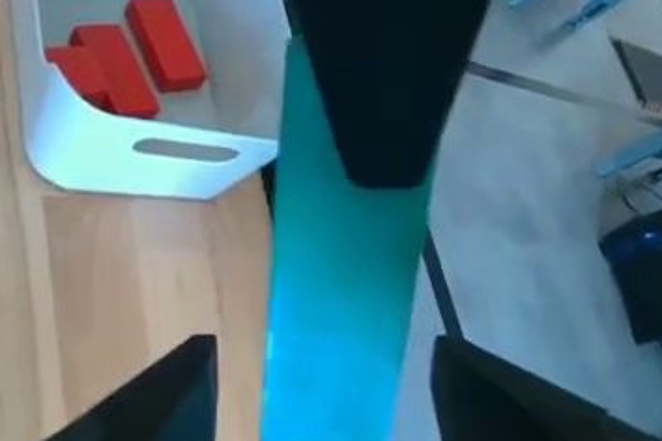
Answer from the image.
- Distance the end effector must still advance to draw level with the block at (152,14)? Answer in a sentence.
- The along-axis distance from the fingertips to the block at (152,14) works out to 0.319 meters.
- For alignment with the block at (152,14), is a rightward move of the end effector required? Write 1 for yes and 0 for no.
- 0
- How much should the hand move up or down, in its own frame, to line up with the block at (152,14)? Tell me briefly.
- It's 0.075 meters up.
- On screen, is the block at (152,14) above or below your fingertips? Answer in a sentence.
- The block at (152,14) appears above the fingertips in the picture.
